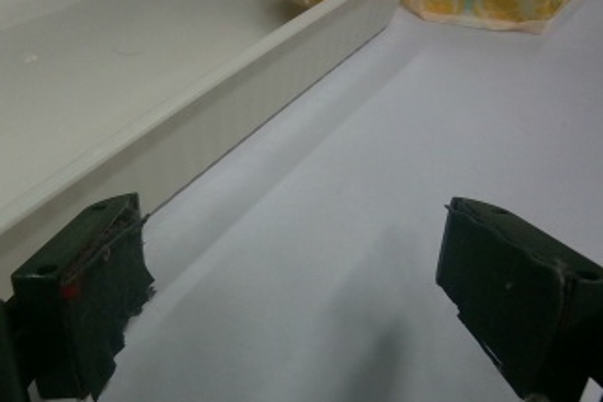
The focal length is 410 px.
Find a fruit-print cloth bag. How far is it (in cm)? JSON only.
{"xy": [482, 6], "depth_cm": 20.4}
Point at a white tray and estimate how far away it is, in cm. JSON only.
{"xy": [58, 95], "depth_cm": 16.2}
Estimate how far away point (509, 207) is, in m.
0.141
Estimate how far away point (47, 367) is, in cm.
6.4
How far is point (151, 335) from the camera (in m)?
0.111
